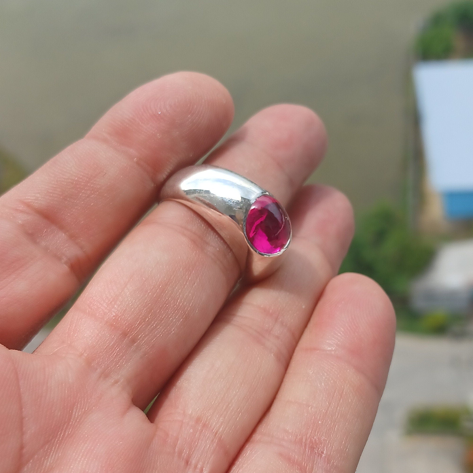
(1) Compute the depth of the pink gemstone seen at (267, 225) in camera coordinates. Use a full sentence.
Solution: Along the camera's viewing axis, the pink gemstone seen at (267, 225) is 117mm out.
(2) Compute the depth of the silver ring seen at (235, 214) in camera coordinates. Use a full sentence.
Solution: Along the camera's viewing axis, the silver ring seen at (235, 214) is 116mm out.
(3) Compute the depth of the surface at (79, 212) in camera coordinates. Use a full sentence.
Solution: Along the camera's viewing axis, the surface at (79, 212) is 117mm out.
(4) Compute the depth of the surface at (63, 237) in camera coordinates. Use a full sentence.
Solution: Along the camera's viewing axis, the surface at (63, 237) is 117mm out.
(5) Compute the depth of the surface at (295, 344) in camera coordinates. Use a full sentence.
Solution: Along the camera's viewing axis, the surface at (295, 344) is 121mm out.
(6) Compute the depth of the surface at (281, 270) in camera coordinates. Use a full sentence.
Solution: Along the camera's viewing axis, the surface at (281, 270) is 125mm out.
